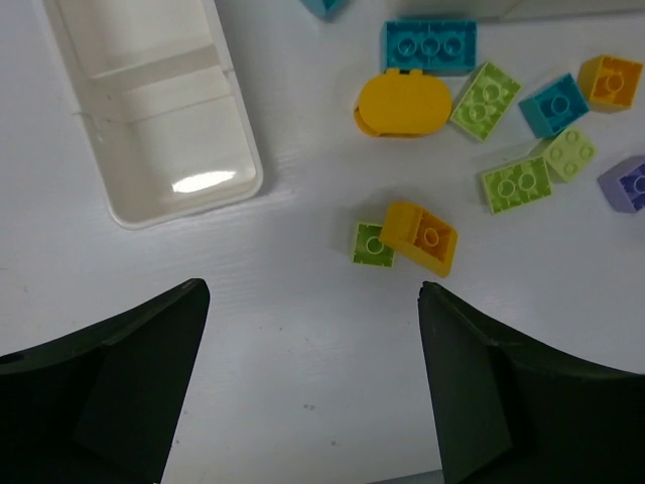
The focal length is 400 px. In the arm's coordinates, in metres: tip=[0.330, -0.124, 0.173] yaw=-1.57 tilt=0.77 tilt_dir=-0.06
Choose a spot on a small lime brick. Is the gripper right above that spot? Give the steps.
Small lime brick: at (370, 252)
Spot straight below the gripper: (303, 242)
Error right in the picture ≈ 0.048 m
Error up in the picture ≈ -0.005 m
Picture right, in the arm's axes = (cos(yaw), sin(yaw)) = (cos(-1.57), sin(-1.57)) = (0.001, -1.000)
Picture up, in the arm's axes = (-sin(yaw), cos(yaw)) = (1.000, 0.001)
Move = error right × picture right + error up × picture up = 0.048 × (0.001, -1.000) + (-0.005) × (1.000, 0.001) = (-0.005, -0.048) m
Target = tip + move = (0.330, -0.124) + (-0.005, -0.048) = (0.325, -0.172) m
Distance to move = √((-0.005)² + (-0.048)²) = 0.048 m
Lined up (within 0.02 m)? 0.048 ≥ 0.02, so no
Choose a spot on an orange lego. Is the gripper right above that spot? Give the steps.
Orange lego: at (608, 80)
Spot straight below the gripper: (303, 242)
Error right in the picture ≈ 0.218 m
Error up in the picture ≈ 0.121 m
Picture right, in the arm's axes = (cos(yaw), sin(yaw)) = (cos(-1.57), sin(-1.57)) = (0.001, -1.000)
Picture up, in the arm's axes = (-sin(yaw), cos(yaw)) = (1.000, 0.001)
Move = error right × picture right + error up × picture up = 0.218 × (0.001, -1.000) + 0.121 × (1.000, 0.001) = (0.121, -0.218) m
Target = tip + move = (0.330, -0.124) + (0.121, -0.218) = (0.451, -0.342) m
Distance to move = √(0.121² + (-0.218)²) = 0.249 m
Lined up (within 0.02 m)? 0.249 ≥ 0.02, so no
